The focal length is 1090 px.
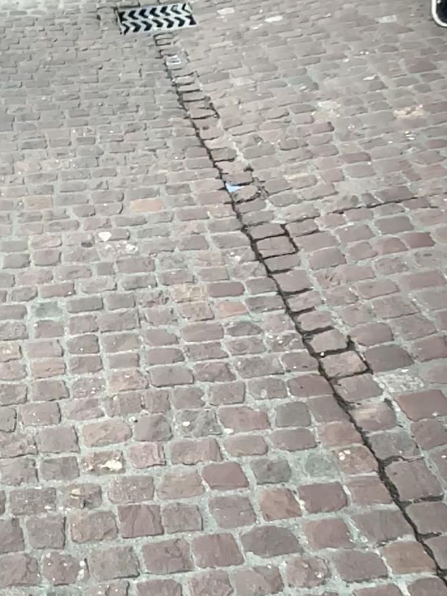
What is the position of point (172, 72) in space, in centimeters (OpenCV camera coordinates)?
(-23, -98, 489)

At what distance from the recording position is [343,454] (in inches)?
94.5

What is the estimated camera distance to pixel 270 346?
281cm

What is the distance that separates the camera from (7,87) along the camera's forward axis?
4768mm

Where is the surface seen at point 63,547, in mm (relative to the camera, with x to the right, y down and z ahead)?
(-315, 495, 2126)

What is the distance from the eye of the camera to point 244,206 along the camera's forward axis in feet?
11.7

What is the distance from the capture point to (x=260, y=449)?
2425 millimetres

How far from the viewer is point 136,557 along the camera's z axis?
2.10m

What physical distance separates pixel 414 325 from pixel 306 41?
8.50 ft

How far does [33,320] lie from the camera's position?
2943mm

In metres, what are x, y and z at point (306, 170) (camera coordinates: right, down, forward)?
(0.28, -0.42, 3.77)

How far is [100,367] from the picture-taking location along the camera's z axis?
2.73 meters

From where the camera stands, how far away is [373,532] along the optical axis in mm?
2174
